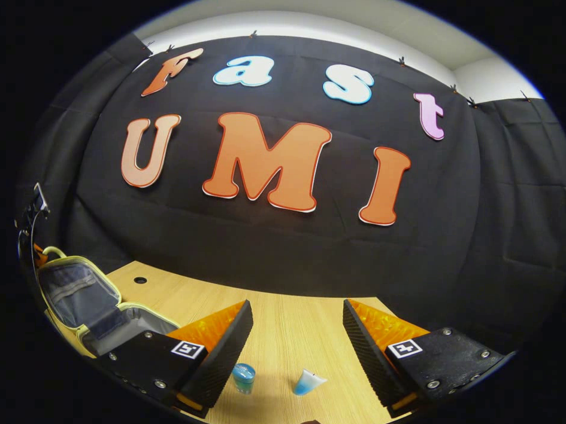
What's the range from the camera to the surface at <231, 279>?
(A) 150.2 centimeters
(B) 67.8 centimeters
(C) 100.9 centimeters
(B)
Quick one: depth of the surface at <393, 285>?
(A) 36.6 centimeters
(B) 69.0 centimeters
(B)
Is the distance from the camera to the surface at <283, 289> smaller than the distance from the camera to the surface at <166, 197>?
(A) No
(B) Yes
(A)
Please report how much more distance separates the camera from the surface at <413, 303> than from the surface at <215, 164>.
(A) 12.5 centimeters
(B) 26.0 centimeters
(A)
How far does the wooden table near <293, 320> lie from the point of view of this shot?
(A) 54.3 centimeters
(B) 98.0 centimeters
(A)
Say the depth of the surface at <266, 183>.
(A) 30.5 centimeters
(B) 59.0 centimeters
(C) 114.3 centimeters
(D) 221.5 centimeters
(B)
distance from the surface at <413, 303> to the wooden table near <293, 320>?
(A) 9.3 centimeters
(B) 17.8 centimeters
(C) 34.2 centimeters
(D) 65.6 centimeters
(D)
